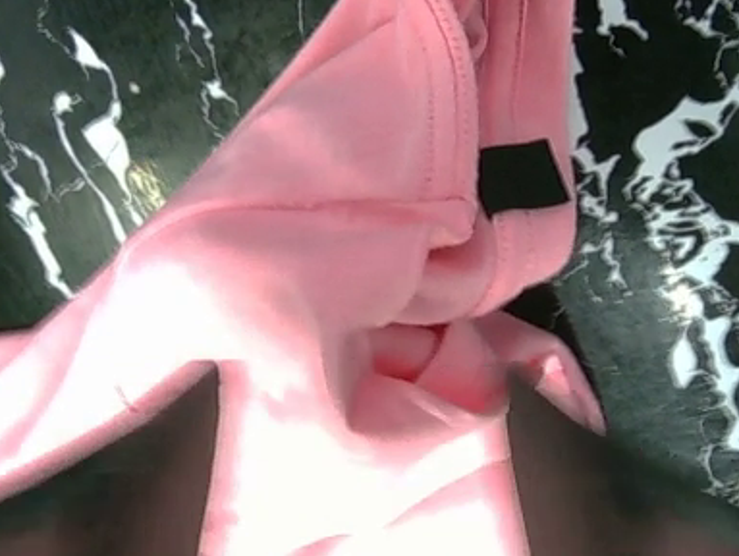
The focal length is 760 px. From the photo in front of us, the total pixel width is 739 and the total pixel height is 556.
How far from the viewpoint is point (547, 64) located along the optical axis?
0.617 ft

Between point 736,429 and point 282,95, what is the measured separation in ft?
0.537

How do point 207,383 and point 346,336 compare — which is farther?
point 346,336

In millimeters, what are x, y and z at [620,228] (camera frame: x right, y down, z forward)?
(70, -14, 210)

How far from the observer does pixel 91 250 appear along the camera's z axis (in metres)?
0.268

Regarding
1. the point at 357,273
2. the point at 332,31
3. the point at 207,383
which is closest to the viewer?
the point at 207,383

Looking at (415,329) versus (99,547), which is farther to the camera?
(415,329)

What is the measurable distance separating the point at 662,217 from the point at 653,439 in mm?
73

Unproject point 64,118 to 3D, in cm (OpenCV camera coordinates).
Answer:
(-10.0, -5.2, 24.8)

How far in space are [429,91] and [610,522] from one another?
11.6cm

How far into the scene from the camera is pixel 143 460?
0.095 meters

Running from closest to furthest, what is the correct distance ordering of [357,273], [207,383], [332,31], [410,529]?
[207,383] < [357,273] < [332,31] < [410,529]

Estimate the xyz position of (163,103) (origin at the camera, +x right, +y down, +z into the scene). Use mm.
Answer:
(-64, -54, 235)

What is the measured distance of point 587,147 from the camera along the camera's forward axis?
0.668 ft

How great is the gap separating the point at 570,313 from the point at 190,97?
0.435ft

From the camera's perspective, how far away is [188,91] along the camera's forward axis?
0.231m

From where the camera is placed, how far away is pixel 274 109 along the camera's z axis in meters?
0.184

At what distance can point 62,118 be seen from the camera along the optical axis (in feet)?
0.815

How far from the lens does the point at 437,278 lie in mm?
180

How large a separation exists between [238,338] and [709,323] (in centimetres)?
13.3

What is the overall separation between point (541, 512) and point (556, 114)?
0.111 metres

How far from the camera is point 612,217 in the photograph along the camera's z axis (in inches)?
8.24
